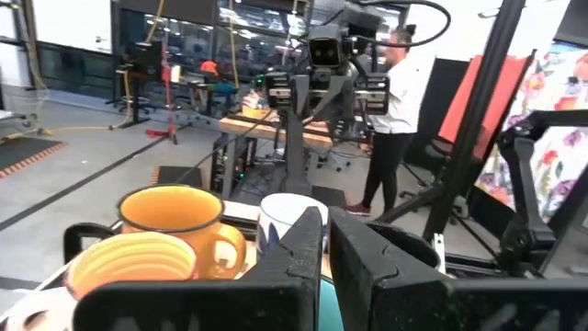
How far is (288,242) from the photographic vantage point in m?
0.08

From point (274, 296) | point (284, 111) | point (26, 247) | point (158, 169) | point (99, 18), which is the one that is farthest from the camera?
point (99, 18)

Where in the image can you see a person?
[395, 101]

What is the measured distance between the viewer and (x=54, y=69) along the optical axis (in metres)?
4.42

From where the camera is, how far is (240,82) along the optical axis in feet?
15.22

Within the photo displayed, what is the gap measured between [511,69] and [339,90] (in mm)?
3507

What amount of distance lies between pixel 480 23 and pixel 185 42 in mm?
4024

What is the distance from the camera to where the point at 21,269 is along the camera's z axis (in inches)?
62.96

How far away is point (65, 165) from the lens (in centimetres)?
283.6

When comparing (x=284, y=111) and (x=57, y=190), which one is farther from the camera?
(x=57, y=190)

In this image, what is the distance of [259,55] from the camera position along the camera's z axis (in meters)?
4.55

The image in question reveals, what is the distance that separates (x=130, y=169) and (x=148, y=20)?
253.5 cm

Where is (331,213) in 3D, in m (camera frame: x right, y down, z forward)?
(0.011, 0.015, 0.098)

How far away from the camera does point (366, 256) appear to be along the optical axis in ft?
0.22

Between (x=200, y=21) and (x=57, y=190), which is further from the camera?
(x=200, y=21)

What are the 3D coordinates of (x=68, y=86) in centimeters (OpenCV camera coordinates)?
(-350.9, -124.6, 451.3)

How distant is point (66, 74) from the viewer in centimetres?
445.9

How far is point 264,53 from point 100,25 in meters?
2.35
